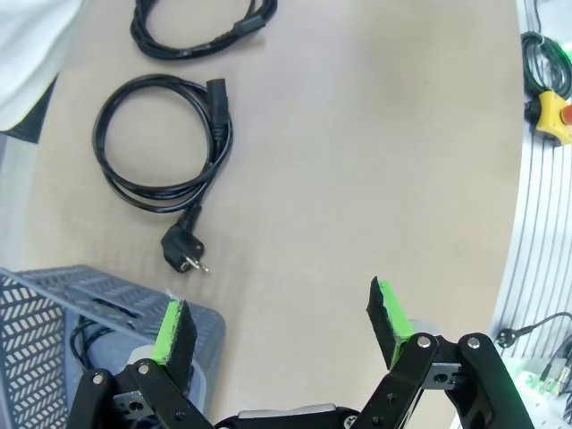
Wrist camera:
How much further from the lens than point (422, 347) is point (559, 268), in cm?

36.8 cm

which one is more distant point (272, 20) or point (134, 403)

point (272, 20)

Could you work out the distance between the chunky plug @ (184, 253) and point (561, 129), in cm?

61.1 cm

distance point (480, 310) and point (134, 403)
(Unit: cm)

36.4 cm

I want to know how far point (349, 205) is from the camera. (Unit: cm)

32.1 cm

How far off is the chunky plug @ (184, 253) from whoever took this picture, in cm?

29.3 cm

